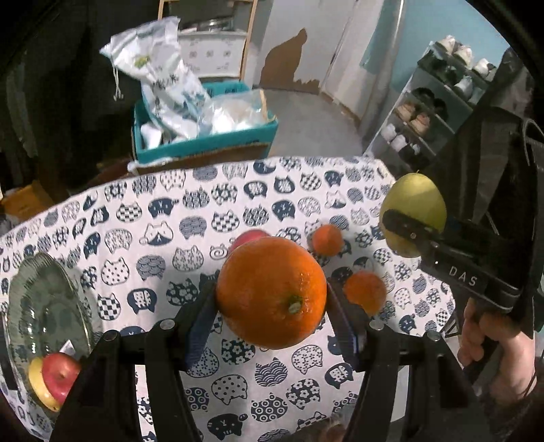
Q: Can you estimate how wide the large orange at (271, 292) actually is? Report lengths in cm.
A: about 5.7 cm
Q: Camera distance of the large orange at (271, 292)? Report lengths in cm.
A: about 9.0 cm
